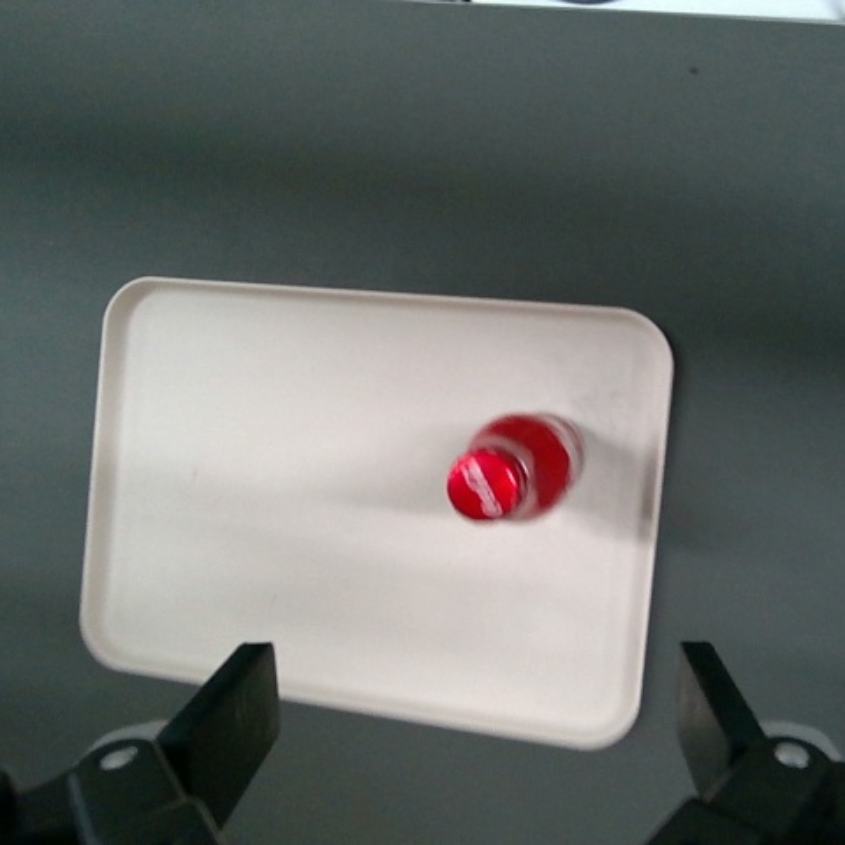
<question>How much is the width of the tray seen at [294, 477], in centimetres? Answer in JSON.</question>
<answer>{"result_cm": 27.1}</answer>
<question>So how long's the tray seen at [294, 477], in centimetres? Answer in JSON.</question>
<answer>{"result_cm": 38.0}</answer>
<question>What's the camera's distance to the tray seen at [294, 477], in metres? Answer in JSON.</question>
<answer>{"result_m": 0.444}</answer>
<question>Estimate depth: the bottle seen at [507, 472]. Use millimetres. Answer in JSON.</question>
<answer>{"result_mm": 296}</answer>
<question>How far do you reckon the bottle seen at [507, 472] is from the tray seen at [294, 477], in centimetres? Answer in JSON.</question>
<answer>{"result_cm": 20.4}</answer>
